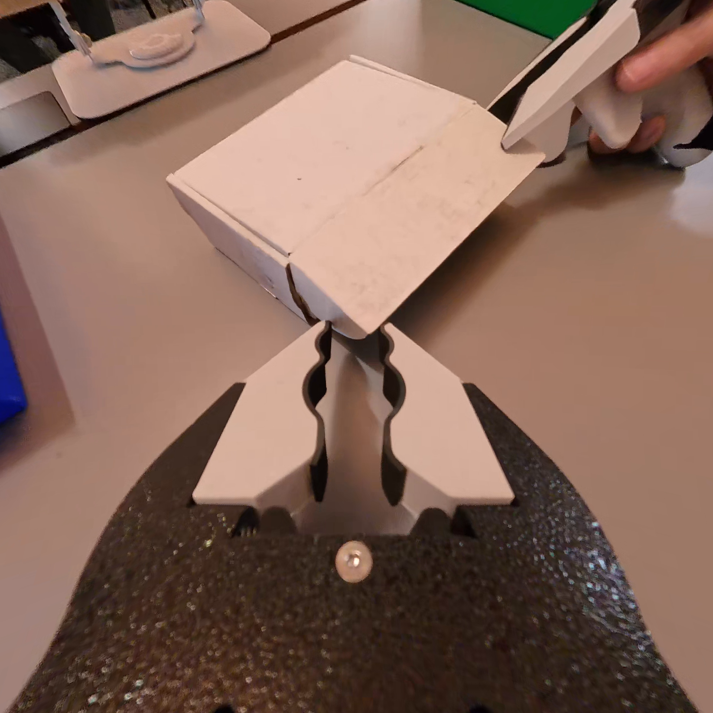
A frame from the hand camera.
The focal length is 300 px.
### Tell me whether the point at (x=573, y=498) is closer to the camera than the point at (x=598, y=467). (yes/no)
Yes

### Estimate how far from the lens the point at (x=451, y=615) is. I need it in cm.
4.4 cm

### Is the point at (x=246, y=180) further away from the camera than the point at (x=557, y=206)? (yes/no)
No

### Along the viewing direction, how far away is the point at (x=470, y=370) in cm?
16.7 cm

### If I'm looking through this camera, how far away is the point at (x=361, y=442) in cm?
15.6 cm

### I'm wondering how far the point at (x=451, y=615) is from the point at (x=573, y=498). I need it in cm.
3.8 cm

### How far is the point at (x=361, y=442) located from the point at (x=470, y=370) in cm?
7.2 cm

